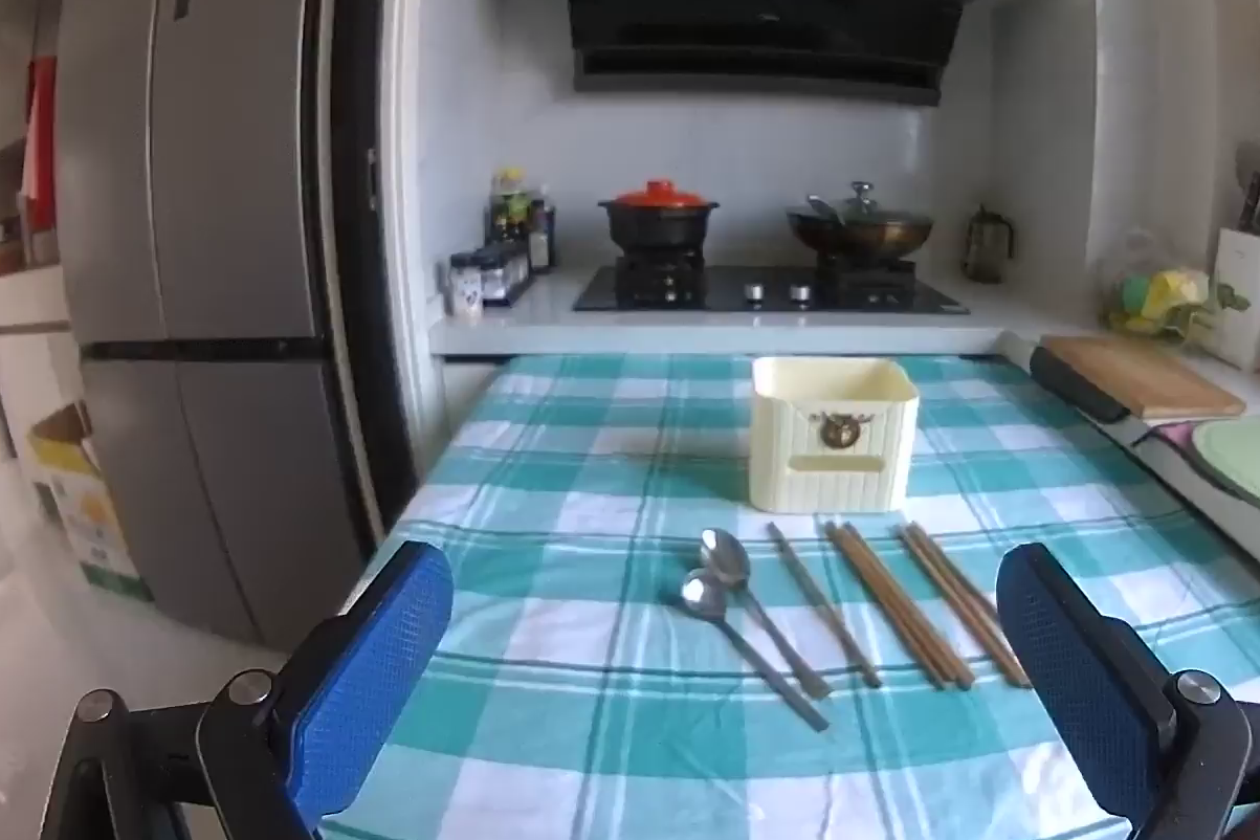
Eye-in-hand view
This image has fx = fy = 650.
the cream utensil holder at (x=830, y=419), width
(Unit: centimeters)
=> 16.1
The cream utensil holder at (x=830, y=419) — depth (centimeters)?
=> 61.0
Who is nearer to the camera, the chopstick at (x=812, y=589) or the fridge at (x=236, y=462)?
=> chopstick
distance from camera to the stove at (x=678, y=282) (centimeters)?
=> 132.0
